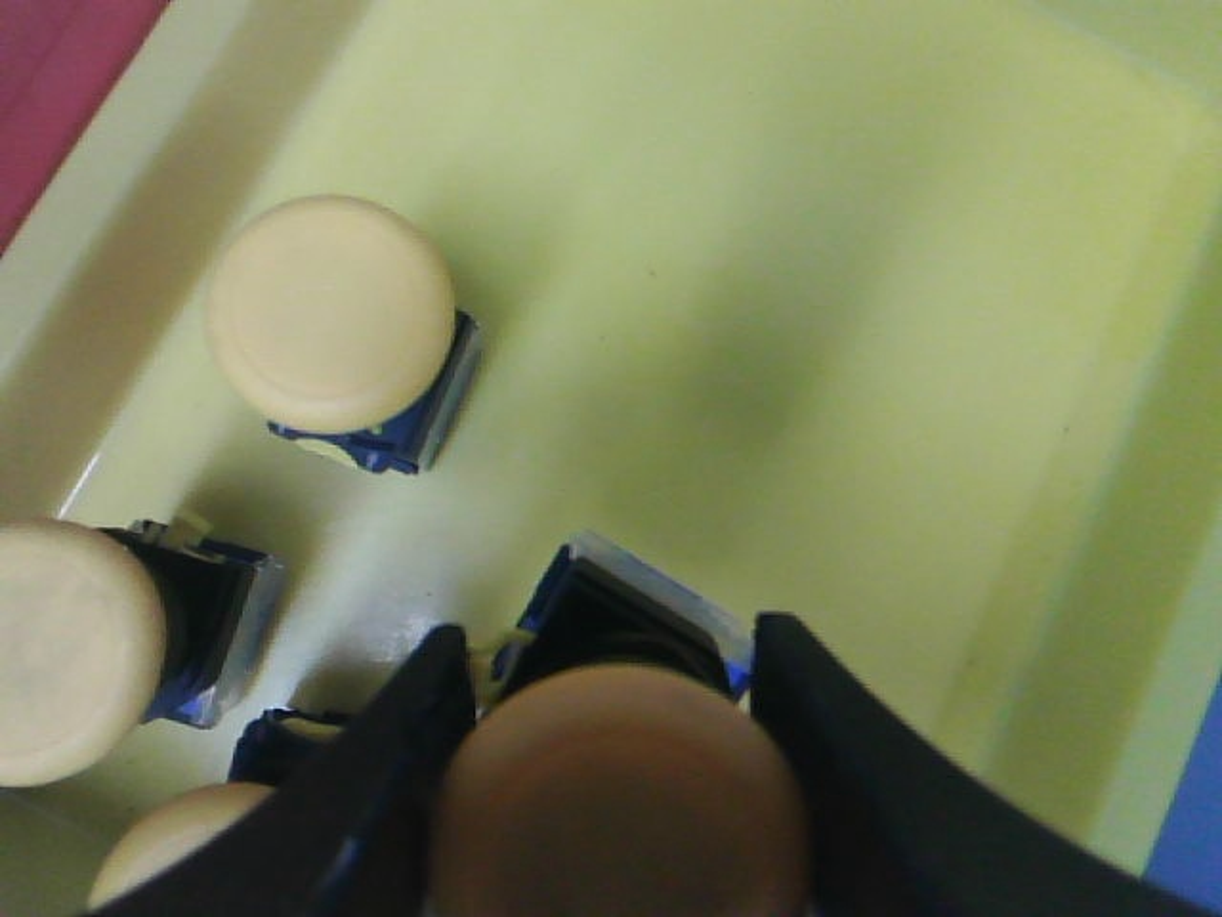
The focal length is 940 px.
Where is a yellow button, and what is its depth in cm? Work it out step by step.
Position in the image: (333, 295)
Endpoints: (209, 315), (453, 315)
Size in pixels = 453 − 209 = 244 px
Physical size ≈ 3.7 cm
Distance = focal length × physical size / size in pixels = 940 × 3.7 / 244 = 14.3 cm
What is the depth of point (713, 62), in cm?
24.2
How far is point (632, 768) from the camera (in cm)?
8.6
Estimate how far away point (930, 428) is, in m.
0.233
